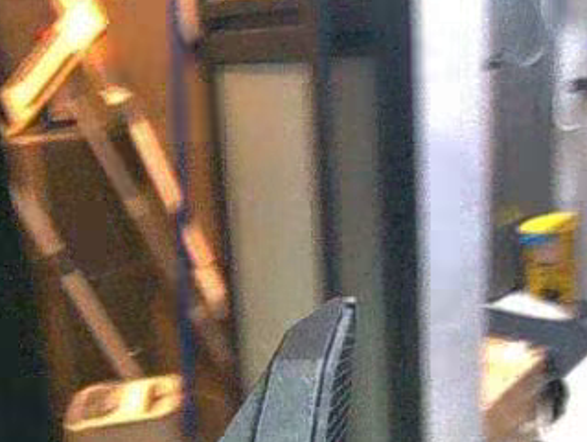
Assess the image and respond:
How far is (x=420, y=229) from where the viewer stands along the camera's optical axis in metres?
1.118

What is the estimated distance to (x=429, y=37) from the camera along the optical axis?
43.62 inches

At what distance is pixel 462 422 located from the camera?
1.267m

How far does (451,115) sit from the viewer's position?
1166mm

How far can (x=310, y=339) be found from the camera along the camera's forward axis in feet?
0.321

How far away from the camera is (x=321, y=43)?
3.251ft

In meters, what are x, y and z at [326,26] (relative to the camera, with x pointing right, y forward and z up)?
(0.044, 0.994, 0.257)

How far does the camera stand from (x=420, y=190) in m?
1.111

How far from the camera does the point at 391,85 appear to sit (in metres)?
1.066

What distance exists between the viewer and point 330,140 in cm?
99.7
